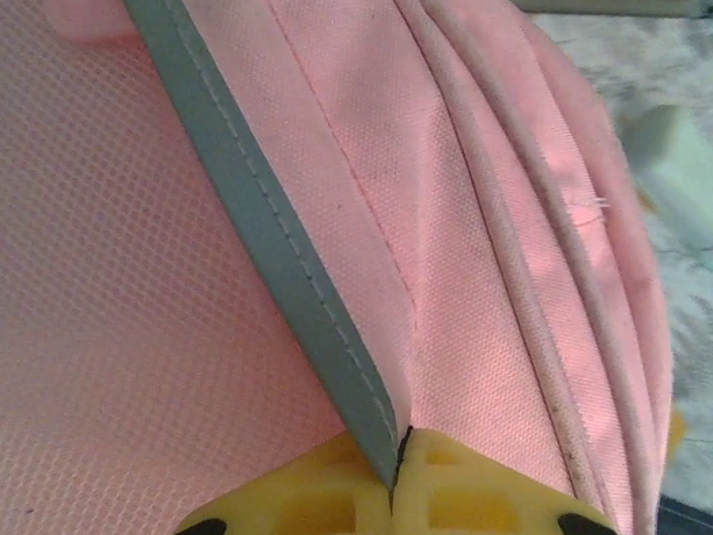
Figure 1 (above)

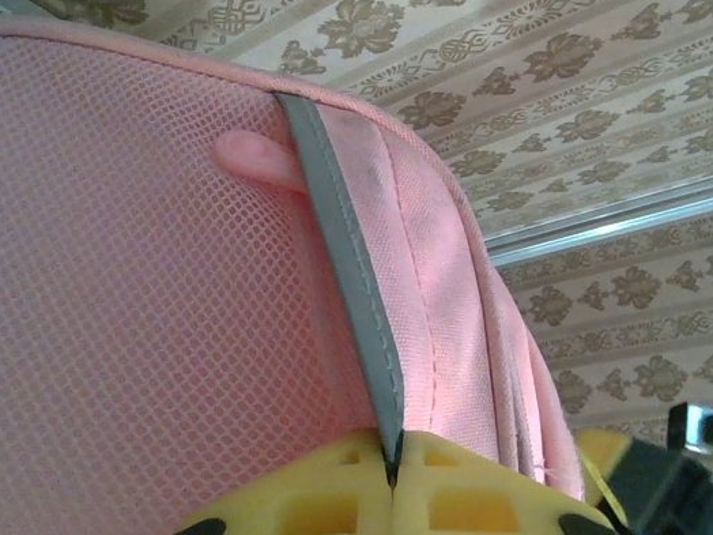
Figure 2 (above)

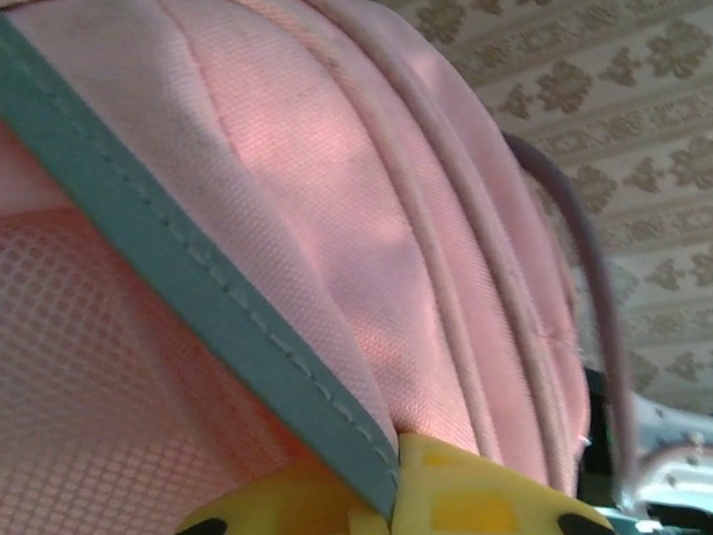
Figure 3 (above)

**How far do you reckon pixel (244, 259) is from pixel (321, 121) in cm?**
Around 4.3 cm.

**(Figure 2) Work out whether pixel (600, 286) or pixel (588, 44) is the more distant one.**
Probably pixel (600, 286).

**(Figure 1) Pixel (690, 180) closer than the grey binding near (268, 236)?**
no

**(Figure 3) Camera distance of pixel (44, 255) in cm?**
8.5 cm, roughly.

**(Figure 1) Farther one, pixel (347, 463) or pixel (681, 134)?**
The more distant is pixel (681, 134).

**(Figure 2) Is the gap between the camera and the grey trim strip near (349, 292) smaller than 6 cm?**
no

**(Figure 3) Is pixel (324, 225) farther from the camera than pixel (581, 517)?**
yes

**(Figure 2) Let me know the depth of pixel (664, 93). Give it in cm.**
55.1 cm from the camera.

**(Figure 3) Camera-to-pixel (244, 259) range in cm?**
The depth is 8.5 cm.

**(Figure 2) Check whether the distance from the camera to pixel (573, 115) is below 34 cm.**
no

